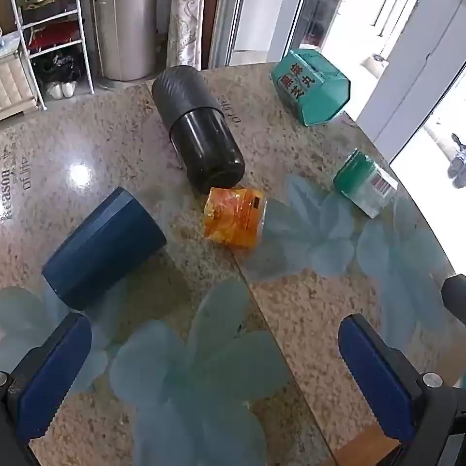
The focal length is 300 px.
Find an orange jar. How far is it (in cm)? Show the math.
Position in the image: (235, 217)
Opposite edges: (203, 210), (261, 221)
Size in the image = √((261 − 203)² + (221 − 210)²) = 59 px
Physical size ≈ 5.7 cm
Distance = focal length × physical size / size in the image = 300 × 5.7 / 59 = 29.0 cm
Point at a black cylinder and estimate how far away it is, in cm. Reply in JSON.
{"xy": [196, 132], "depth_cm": 32.1}
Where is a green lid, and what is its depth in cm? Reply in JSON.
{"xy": [359, 178], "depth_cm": 34.5}
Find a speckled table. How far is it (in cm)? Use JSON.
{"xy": [298, 306], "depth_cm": 31.4}
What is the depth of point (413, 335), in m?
0.311
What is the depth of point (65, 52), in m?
1.245
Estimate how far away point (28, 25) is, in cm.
92.7
